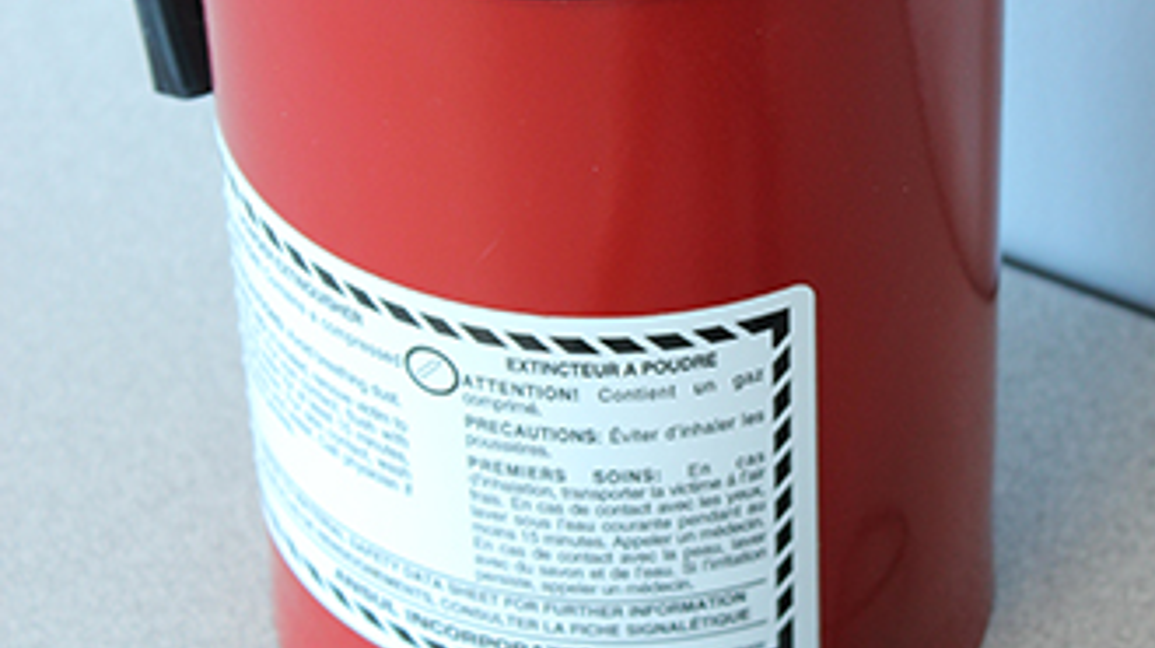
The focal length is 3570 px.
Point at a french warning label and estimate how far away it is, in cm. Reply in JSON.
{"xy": [537, 478], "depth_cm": 52.0}
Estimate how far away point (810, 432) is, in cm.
52.8
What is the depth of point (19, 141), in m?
0.736
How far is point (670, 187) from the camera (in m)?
0.501
